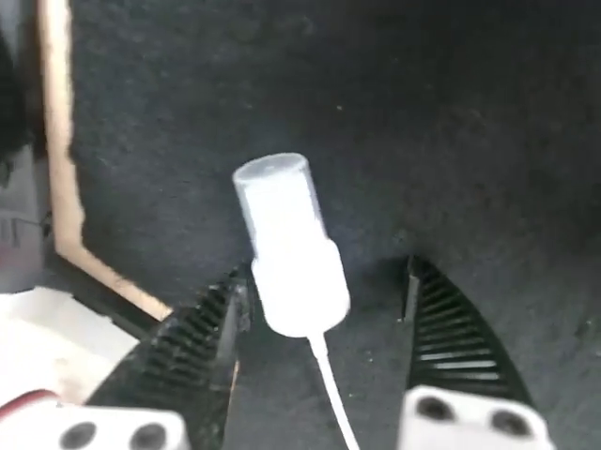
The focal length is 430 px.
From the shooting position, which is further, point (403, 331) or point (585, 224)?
point (403, 331)

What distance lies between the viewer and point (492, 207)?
0.369ft

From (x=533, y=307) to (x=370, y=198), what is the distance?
6.2 cm

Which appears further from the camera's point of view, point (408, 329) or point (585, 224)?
point (408, 329)

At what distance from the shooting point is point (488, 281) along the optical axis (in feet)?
0.407

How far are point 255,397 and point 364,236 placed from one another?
0.252 feet

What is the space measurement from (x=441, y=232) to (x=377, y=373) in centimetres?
5.8

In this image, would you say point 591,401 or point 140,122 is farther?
point 591,401

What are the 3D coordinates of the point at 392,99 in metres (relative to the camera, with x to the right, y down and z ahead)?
(0.023, -0.028, 0.100)

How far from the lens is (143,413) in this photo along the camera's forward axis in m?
0.077

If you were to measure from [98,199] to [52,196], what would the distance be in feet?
0.044

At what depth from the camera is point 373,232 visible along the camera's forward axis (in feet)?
0.387

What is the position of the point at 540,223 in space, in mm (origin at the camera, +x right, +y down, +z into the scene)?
(65, 1, 114)

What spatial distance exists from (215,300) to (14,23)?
0.258 ft

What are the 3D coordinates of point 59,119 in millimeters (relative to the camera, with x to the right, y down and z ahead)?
(-60, -25, 108)

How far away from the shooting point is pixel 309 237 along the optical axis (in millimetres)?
108

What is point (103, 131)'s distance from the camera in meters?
0.109

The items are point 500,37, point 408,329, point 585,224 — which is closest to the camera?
point 500,37

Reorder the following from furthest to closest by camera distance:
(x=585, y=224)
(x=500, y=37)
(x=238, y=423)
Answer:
(x=238, y=423)
(x=585, y=224)
(x=500, y=37)

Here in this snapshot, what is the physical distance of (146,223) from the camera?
0.122m

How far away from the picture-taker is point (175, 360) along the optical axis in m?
0.093

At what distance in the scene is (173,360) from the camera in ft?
0.304

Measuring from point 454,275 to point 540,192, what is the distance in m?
0.032
